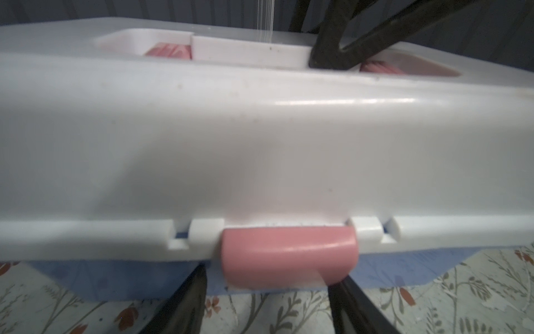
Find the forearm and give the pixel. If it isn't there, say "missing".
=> missing
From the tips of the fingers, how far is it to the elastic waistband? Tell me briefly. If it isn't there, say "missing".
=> missing
